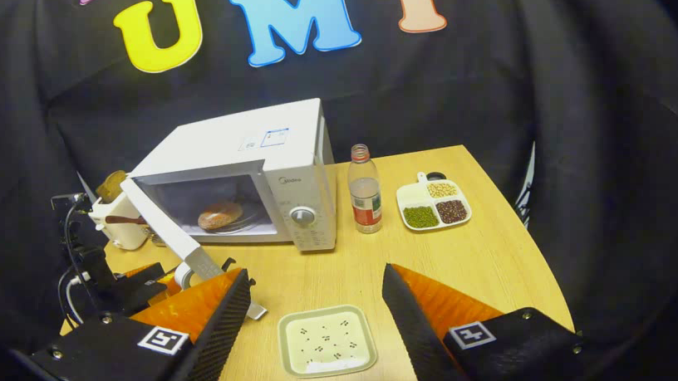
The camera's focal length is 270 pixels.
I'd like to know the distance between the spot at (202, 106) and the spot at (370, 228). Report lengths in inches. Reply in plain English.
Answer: A string stretched from the spot at (202, 106) to the spot at (370, 228) would measure 24.7 inches.
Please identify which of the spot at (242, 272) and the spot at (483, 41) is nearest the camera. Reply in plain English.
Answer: In this photo, of the spot at (242, 272) and the spot at (483, 41), the one closer to the camera is the spot at (242, 272).
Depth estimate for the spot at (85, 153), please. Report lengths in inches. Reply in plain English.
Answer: The image puts the spot at (85, 153) at a depth of 27.5 inches.
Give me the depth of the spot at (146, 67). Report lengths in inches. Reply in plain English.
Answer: From where the picture was taken, the spot at (146, 67) is about 22.7 inches away.
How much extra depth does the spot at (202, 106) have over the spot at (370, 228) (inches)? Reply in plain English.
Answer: Depth-wise, the spot at (202, 106) exceeds the spot at (370, 228) by 5.6 inches.
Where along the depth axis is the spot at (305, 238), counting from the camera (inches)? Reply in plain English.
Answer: The spot at (305, 238) is at a depth of 20.0 inches.
